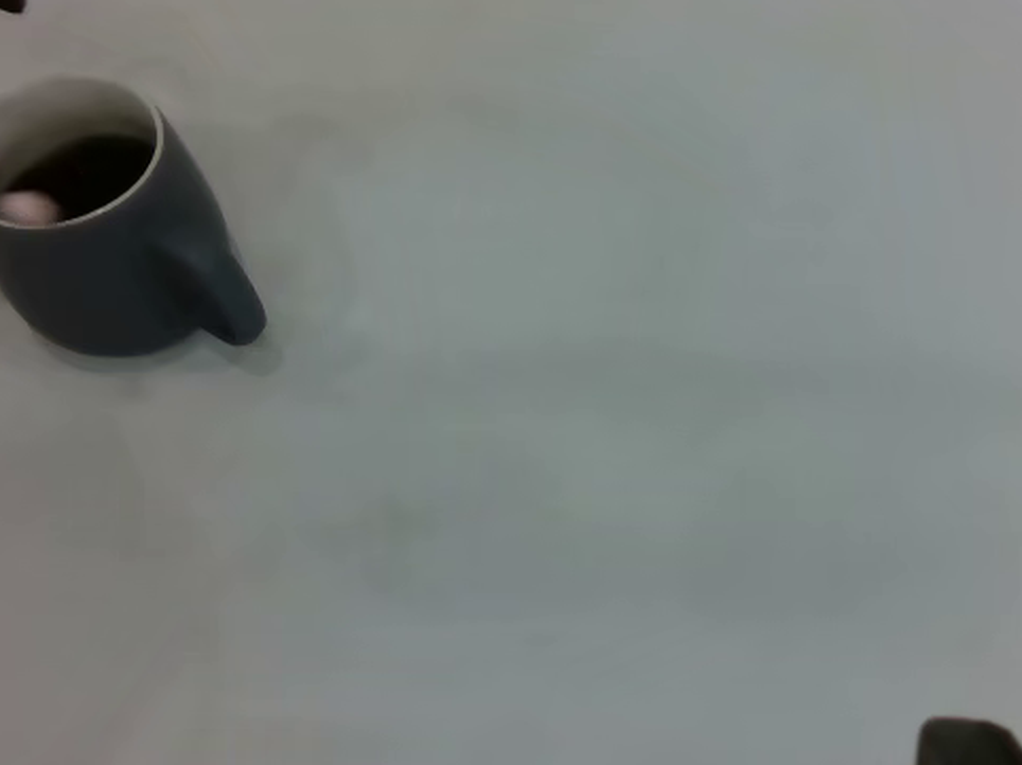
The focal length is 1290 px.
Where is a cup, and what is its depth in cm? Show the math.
Position in the image: (117, 280)
Edges: (35, 85), (153, 351)
Size in pixels = √((153 - 35)² + (351 - 85)²) = 291 px
Real size ≈ 11.6 cm
Distance = focal length · real size / size in pixels = 1290 · 11.6 / 291 = 51.4 cm
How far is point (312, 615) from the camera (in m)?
0.51
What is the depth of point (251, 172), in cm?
62.1
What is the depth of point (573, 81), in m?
0.65
